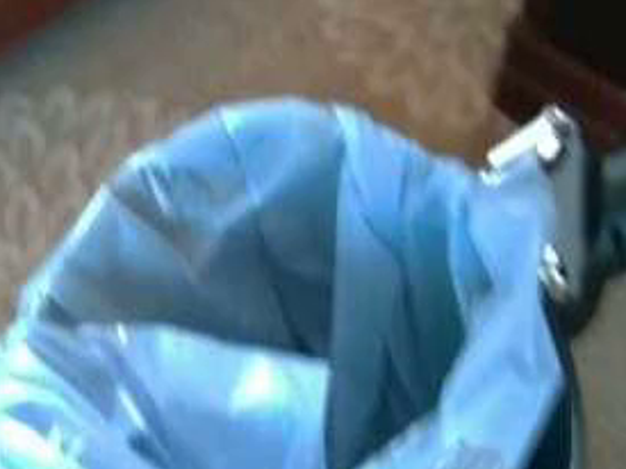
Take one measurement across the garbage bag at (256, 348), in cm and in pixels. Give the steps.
Physical span ≈ 20.8 cm
Edge pixels: (37, 274), (535, 442)
Span in the image = √((535 − 37)² + (442 − 274)²) = 526 px
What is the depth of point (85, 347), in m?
0.314
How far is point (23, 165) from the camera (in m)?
0.762
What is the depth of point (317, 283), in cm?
37.7
